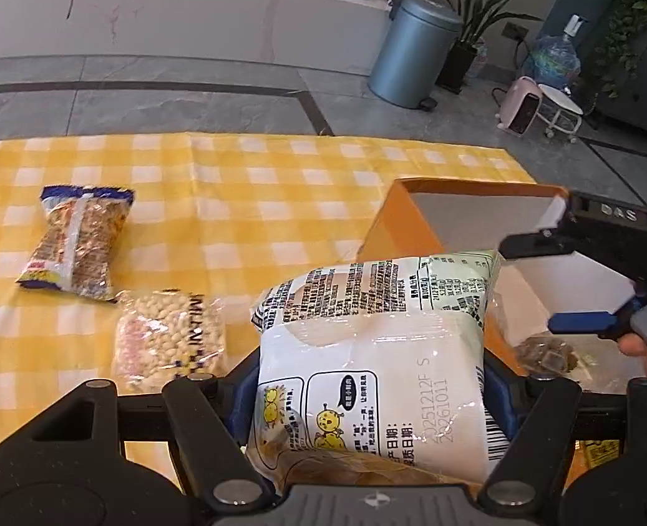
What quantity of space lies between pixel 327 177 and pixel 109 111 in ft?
3.127

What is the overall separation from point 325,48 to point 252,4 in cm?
33.9

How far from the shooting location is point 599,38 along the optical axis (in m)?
2.106

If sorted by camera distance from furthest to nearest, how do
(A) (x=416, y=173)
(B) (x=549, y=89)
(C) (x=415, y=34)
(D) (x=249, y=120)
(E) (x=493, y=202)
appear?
(B) (x=549, y=89) → (C) (x=415, y=34) → (D) (x=249, y=120) → (A) (x=416, y=173) → (E) (x=493, y=202)

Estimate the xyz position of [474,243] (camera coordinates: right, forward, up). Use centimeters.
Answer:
(14.6, 43.4, 1.8)

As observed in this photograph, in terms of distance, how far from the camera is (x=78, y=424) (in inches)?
3.26

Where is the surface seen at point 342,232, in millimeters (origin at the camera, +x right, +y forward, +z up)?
(18, 444, 29)

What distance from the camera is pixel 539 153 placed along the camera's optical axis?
179.0cm

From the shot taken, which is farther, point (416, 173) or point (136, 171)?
point (416, 173)

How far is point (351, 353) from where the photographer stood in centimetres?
12.0

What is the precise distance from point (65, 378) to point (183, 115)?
1102 mm

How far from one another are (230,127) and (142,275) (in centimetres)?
99.6

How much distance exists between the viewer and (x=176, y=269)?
0.358m

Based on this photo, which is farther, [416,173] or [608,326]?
[416,173]

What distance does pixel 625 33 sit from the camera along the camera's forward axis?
1.974 m

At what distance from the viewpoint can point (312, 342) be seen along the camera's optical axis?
0.125 m

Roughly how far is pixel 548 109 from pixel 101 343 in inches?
85.82

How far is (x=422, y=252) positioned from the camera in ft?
1.012

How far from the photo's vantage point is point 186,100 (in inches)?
50.74

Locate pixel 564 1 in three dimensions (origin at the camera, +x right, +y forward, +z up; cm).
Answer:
(123.9, 192.5, 138.2)

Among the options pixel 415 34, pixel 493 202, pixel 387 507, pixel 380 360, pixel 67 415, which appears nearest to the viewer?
pixel 387 507

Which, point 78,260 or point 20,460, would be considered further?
point 78,260

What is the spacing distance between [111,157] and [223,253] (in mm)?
167
